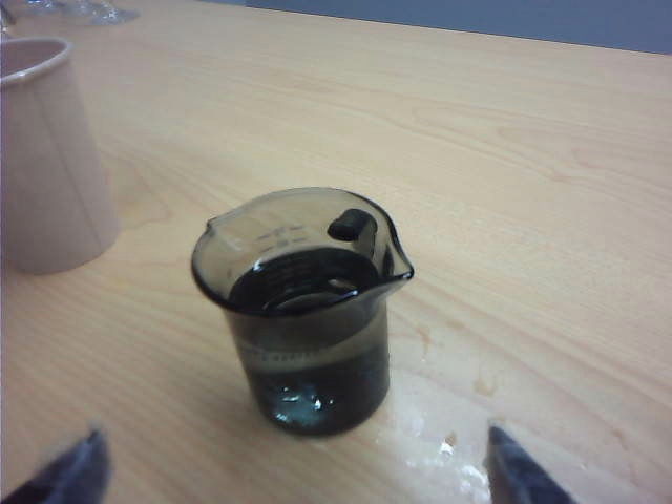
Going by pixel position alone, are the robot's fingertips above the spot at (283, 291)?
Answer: No.
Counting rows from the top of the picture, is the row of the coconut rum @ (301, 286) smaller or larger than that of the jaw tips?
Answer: Smaller.
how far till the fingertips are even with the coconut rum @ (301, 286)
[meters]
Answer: Approximately 0.070 m.
